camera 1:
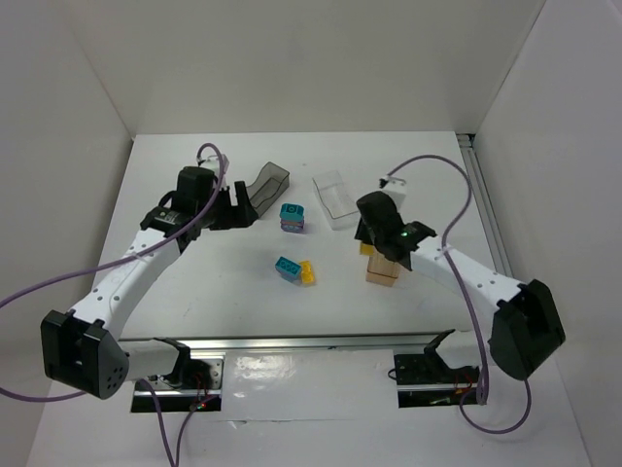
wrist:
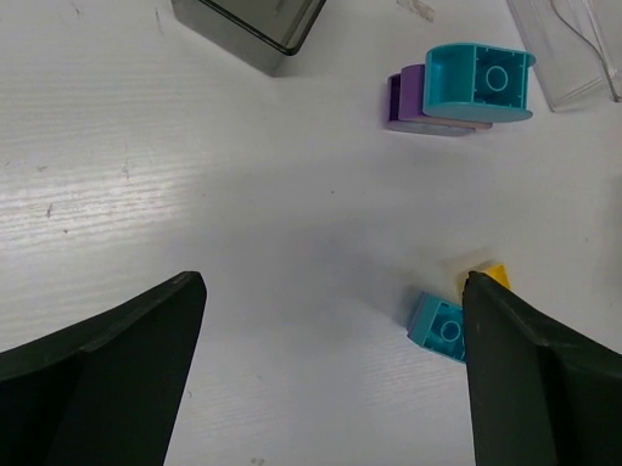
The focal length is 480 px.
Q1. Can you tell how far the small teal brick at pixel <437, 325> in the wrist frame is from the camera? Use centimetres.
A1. 29.1

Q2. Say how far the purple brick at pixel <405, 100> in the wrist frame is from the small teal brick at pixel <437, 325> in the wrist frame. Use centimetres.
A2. 13.9

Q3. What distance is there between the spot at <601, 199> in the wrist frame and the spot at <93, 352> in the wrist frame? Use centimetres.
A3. 40.7

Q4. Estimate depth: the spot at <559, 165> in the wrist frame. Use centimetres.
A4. 36.8

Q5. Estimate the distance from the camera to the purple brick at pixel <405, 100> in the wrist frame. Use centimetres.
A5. 28.5

